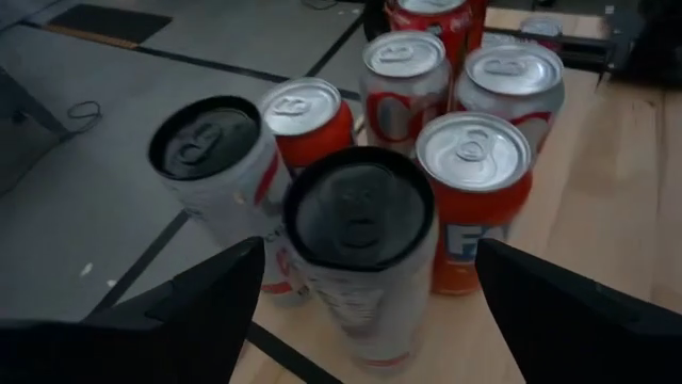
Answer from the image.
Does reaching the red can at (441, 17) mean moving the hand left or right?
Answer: right
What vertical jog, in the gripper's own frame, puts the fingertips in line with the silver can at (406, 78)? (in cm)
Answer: up 5.1cm
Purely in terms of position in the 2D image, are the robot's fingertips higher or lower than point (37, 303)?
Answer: higher
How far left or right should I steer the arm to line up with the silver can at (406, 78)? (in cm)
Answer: right 2.9cm
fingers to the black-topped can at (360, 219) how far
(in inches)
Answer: roughly 0.9in
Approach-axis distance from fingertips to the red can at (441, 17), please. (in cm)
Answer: roughly 18.8cm
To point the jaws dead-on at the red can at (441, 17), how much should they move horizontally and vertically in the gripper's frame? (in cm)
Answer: right 6.2cm; up 9.2cm
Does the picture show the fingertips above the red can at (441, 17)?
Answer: no
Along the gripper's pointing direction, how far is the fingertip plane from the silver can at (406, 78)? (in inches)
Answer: roughly 5.1in
